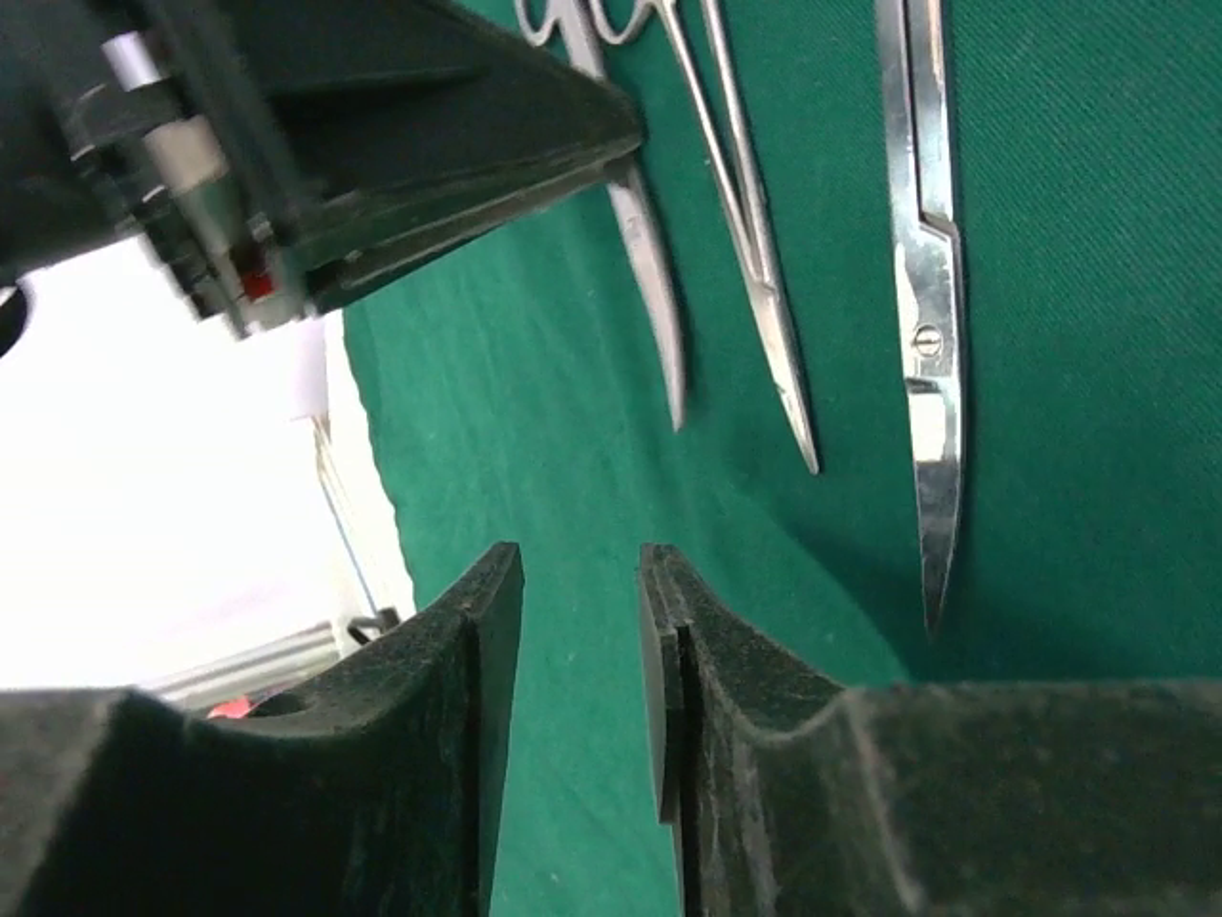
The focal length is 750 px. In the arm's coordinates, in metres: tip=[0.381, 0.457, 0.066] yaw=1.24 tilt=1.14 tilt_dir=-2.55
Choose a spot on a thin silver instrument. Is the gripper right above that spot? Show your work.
Thin silver instrument: pixel (923, 228)
Going straight down, the gripper lands at: (738, 515)
Offset right in the picture ~ 0.042 m
Offset up in the picture ~ 0.062 m
Picture right, in the arm's axes = (cos(yaw), sin(yaw)) = (cos(1.24), sin(1.24)) = (0.325, 0.946)
Picture up, in the arm's axes = (-sin(yaw), cos(yaw)) = (-0.946, 0.325)
Move = offset right * picture right + offset up * picture up = 0.042 * (0.325, 0.946) + 0.062 * (-0.946, 0.325) = (-0.045, 0.060) m
Target = tip + move = (0.381, 0.457) + (-0.045, 0.060) = (0.336, 0.517) m
Length of the move = sqrt((-0.045)**2 + 0.060**2) = 0.075 m
Lined up (within 0.02 m)? 0.075 >= 0.02, so no
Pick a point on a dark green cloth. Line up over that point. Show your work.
Dark green cloth: pixel (506, 363)
Going straight down, the gripper lands at: (738, 515)
Offset right in the picture ~ -0.120 m
Offset up in the picture ~ 0.016 m
Picture right, in the arm's axes = (cos(yaw), sin(yaw)) = (cos(1.24), sin(1.24)) = (0.325, 0.946)
Picture up, in the arm's axes = (-sin(yaw), cos(yaw)) = (-0.946, 0.325)
Move = offset right * picture right + offset up * picture up = -0.120 * (0.325, 0.946) + 0.016 * (-0.946, 0.325) = (-0.054, -0.108) m
Target = tip + move = (0.381, 0.457) + (-0.054, -0.108) = (0.327, 0.349) m
Length of the move = sqrt((-0.054)**2 + (-0.108)**2) = 0.121 m
Already lined up (within 0.02 m)? 0.121 >= 0.02, so no
